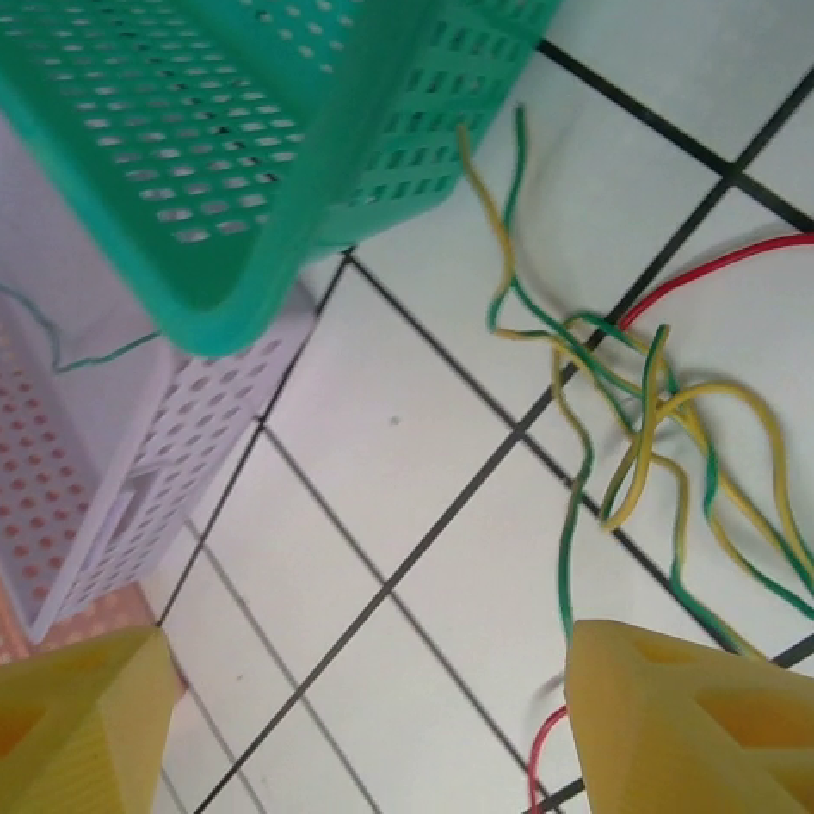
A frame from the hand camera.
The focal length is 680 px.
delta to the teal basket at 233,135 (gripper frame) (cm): left by 5; up by 5; forward by 19
